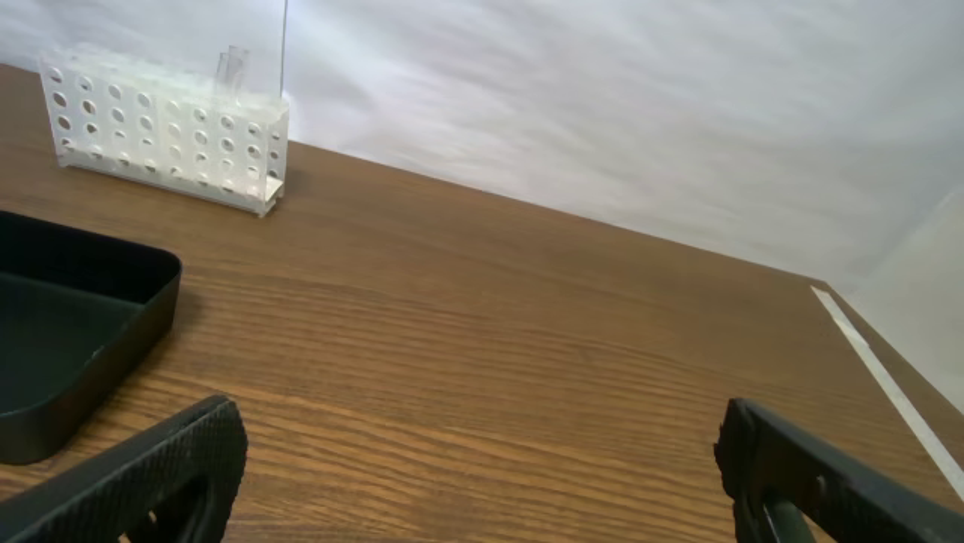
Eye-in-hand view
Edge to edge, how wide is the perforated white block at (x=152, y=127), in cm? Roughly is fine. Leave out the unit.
10
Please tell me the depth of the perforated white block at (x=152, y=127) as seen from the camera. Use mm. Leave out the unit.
415
